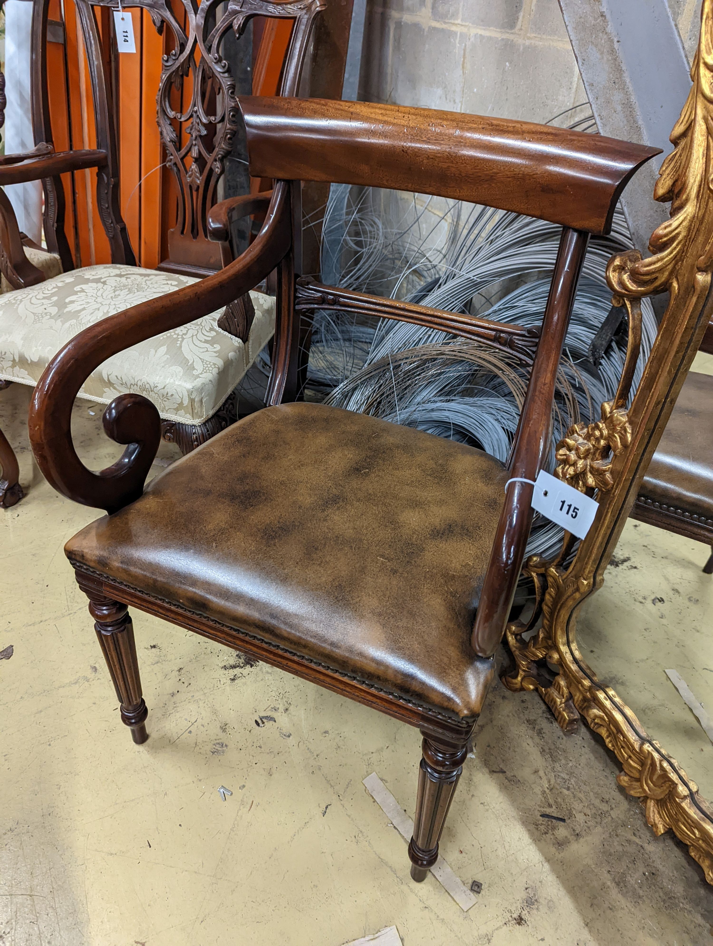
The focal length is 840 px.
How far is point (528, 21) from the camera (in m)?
1.561
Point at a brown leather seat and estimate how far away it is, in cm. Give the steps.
Pixel: (323, 547)
Edges: (92, 524), (482, 581)
Span in pixels = √((482 − 92)² + (581 − 524)²) = 394 px
Real span ≈ 49.0 cm
Depth = focal length × real span / span in pixels = 840 × 49.0 / 394 = 104.5 cm
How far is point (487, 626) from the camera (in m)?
0.910
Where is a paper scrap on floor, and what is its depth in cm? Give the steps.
Pixel: (406, 834)
Edges: (366, 777), (471, 906)
Span in pixels = √((471 − 366)² + (906 − 777)²) = 166 px
Real span ≈ 24.3 cm
Depth = focal length × real span / span in pixels = 840 × 24.3 / 166 = 123.0 cm
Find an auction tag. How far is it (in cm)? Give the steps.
Pixel: (563, 504)
Edges: (535, 482), (591, 524)
Span in pixels = √((591 − 535)² + (524 − 482)²) = 70 px
Real span ≈ 7.4 cm
Depth = focal length × real span / span in pixels = 840 × 7.4 / 70 = 88.8 cm
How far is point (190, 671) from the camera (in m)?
1.443
